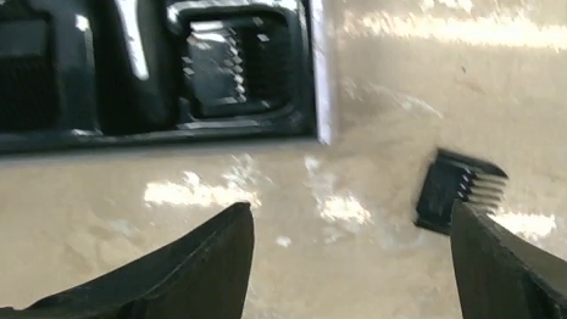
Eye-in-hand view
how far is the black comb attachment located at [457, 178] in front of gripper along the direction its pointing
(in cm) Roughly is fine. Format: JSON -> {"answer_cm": 9}
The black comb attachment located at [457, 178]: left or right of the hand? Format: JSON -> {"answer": "right"}
